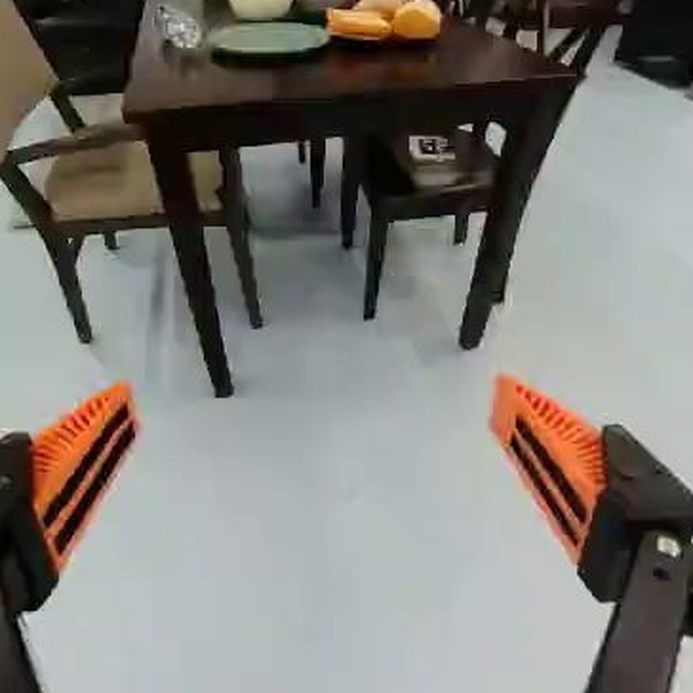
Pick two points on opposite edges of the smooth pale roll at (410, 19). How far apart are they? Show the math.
Actual span ≈ 9.4 cm
Edges: (393, 19), (440, 19)
Span in the image = 440 − 393 = 47 px
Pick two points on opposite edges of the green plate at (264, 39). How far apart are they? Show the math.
Actual span ≈ 24.0 cm
Edges: (208, 39), (328, 39)
Span in the image = 328 − 208 = 120 px
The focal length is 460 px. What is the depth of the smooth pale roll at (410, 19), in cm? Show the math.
Depth = focal length × actual span ÷ span in the image = 460 × 9.4 ÷ 47 = 92.0 cm
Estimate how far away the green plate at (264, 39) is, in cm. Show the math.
Depth = focal length × actual span ÷ span in the image = 460 × 24.0 ÷ 120 = 92.0 cm
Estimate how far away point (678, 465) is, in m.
0.998
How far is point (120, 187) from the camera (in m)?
1.077
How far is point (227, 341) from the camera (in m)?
1.252
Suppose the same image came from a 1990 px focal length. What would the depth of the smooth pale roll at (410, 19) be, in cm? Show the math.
Depth = focal length × actual span ÷ span in the image = 1990 × 9.4 ÷ 47 = 398.0 cm
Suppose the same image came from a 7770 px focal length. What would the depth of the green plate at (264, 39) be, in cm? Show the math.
Depth = focal length × actual span ÷ span in the image = 7770 × 24.0 ÷ 120 = 1554.0 cm
